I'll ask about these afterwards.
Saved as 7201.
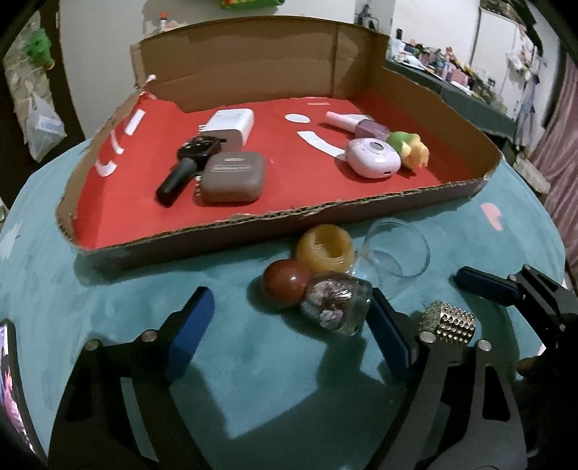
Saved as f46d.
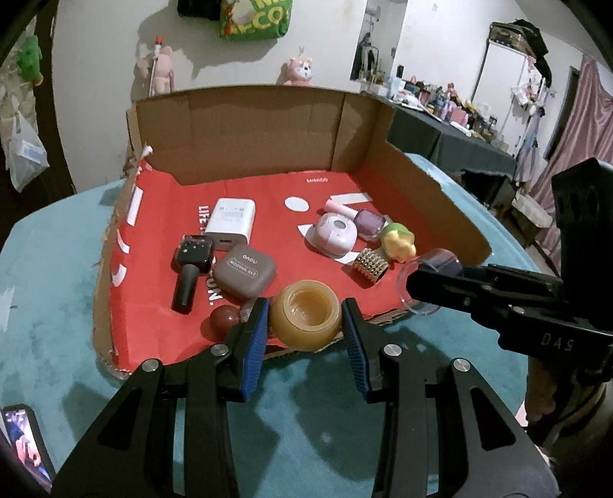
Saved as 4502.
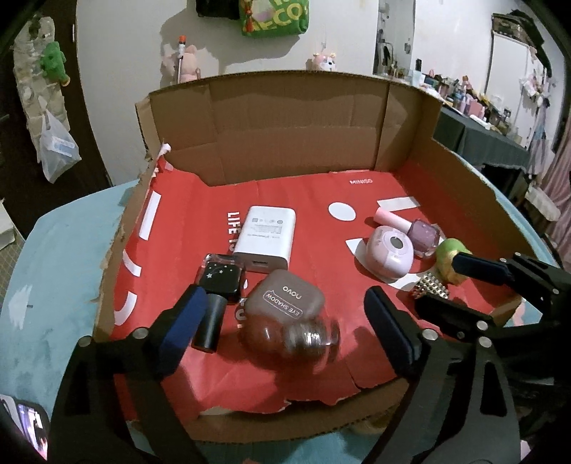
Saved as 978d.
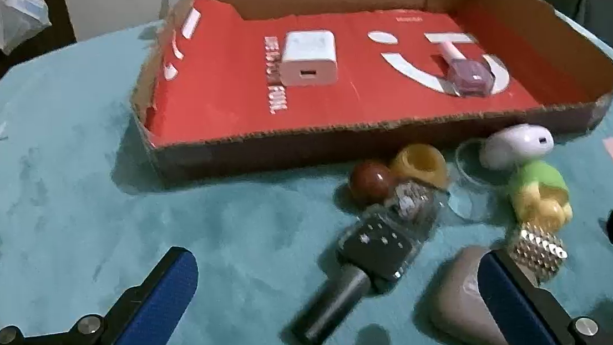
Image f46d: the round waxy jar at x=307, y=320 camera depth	107 mm
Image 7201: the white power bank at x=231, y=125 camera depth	190 mm
